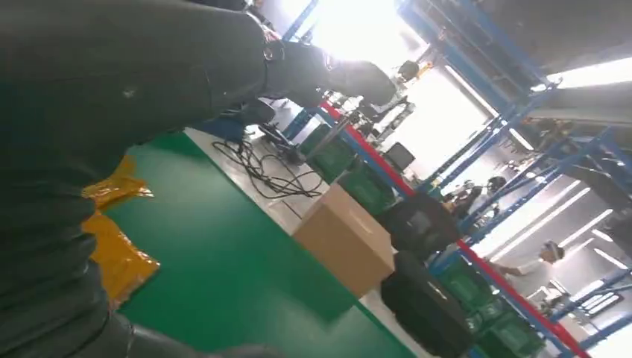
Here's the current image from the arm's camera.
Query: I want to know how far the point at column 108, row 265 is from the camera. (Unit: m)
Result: 0.35 metres
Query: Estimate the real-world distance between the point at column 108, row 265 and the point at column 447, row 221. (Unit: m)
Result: 1.56 metres
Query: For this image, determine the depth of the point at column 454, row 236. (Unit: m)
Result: 1.61 metres
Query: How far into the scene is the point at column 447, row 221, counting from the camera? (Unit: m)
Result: 1.62 metres
